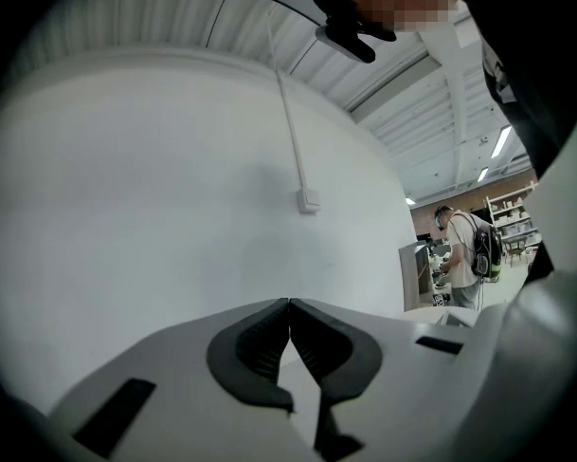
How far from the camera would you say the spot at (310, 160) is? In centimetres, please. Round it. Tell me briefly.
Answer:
Measured from the camera, the spot at (310, 160) is 65cm away.
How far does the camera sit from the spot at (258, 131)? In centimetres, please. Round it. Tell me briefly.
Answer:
The spot at (258, 131) is at a depth of 52cm.
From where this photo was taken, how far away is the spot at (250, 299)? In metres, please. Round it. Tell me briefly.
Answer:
The depth of the spot at (250, 299) is 0.38m.
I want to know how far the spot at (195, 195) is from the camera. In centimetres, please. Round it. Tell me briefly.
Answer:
Measured from the camera, the spot at (195, 195) is 36cm away.
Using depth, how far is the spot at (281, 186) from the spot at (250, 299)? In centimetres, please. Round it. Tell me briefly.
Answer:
The straight-line distance between the spot at (281, 186) and the spot at (250, 299) is 40cm.
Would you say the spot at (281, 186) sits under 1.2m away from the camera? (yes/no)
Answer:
yes
